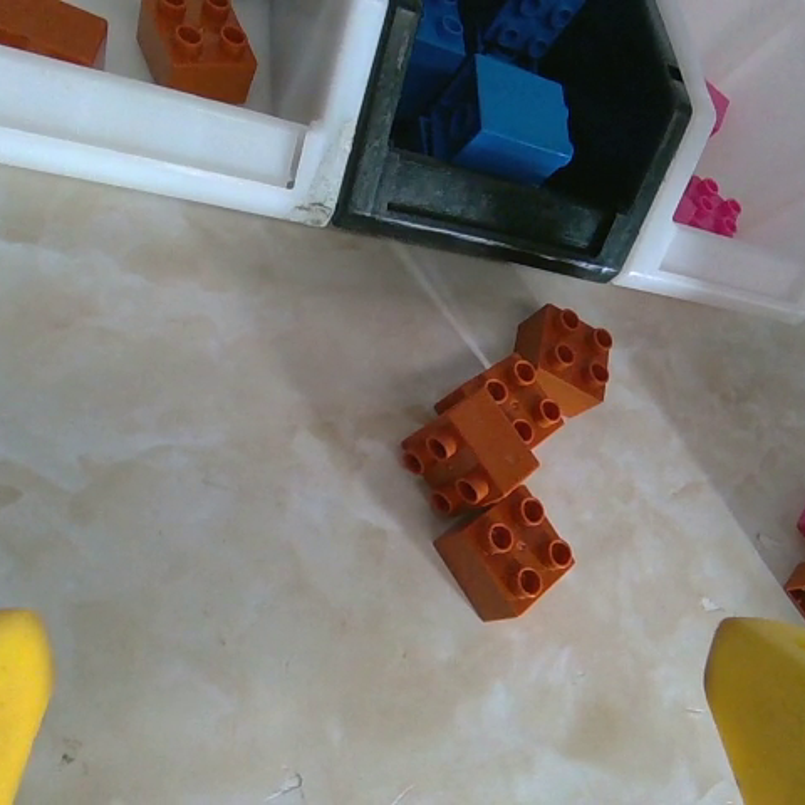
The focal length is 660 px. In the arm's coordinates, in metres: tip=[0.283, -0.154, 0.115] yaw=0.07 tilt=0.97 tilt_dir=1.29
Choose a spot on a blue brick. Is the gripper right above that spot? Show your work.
Blue brick: pixel (519, 118)
Where the gripper would land: (210, 677)
Gap right in the picture ≈ 0.072 m
Gap up in the picture ≈ 0.178 m
Picture right, in the arm's axes = (cos(yaw), sin(yaw)) = (cos(0.07), sin(0.07)) = (0.998, 0.070)
Picture up, in the arm's axes = (-sin(yaw), cos(yaw)) = (-0.070, 0.998)
Move = gap right × picture right + gap up × picture up = 0.072 × (0.998, 0.070) + 0.178 × (-0.070, 0.998) = (0.059, 0.183) m
Target = tip + move = (0.283, -0.154) + (0.059, 0.183) = (0.342, 0.029) m
Length of the move = √(0.059² + 0.183²) = 0.192 m
Lined up (within 0.02 m)? 0.192 ≥ 0.02, so no
